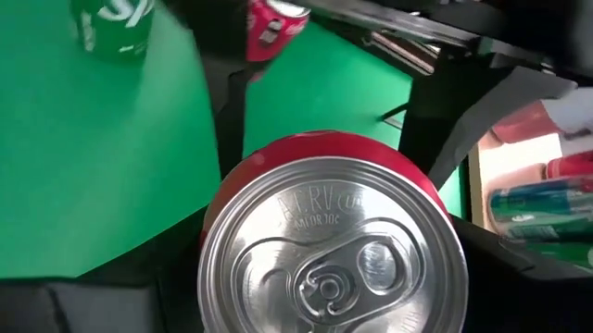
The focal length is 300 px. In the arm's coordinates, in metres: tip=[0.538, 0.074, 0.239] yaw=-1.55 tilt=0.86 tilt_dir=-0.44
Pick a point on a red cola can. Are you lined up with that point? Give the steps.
Red cola can: at (332, 253)
Where the gripper would land if lowered vertically: (323, 214)
Error right in the image: about -0.020 m, after correcting for the viewing angle (in raw pixels, the point is right of the landing spot)
Error up in the image: about -0.018 m
Image right, in the arm's axes = (cos(yaw), sin(yaw)) = (cos(-1.55), sin(-1.55)) = (0.021, -1.000)
Image up, in the arm's axes = (-sin(yaw), cos(yaw)) = (1.000, 0.021)
Move = error right * image right + error up * image up = -0.020 * (0.021, -1.000) + (-0.018) * (1.000, 0.021) = (-0.018, 0.020) m
New position = tip + move = (0.538, 0.074) + (-0.018, 0.020) = (0.520, 0.094) m
Length of the move = sqrt((-0.018)^2 + 0.020^2) = 0.027 m
Lined up (within 0.02 m)? 0.027 >= 0.02, so no
